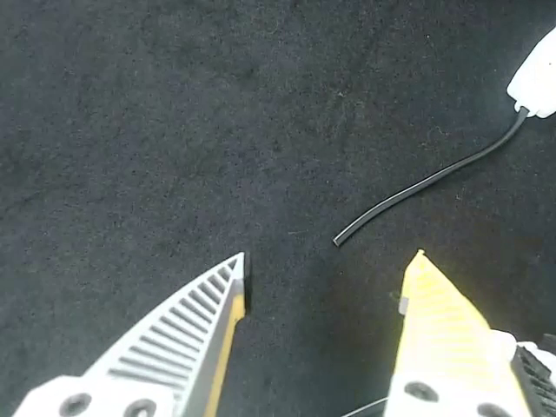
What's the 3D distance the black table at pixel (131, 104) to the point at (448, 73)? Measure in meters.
0.179 m
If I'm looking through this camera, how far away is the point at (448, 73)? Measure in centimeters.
22.9 cm
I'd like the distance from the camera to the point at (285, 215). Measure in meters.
0.203 m
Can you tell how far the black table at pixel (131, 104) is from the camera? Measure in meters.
0.211 m
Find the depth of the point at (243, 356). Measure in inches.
7.3 in
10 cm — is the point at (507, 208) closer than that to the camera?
No
